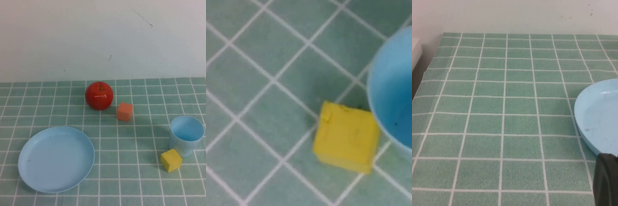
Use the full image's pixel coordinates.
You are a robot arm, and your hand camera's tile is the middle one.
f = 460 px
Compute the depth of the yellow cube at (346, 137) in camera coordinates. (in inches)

Maybe 13in.

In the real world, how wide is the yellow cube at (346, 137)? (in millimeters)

I'd put it at 44mm.

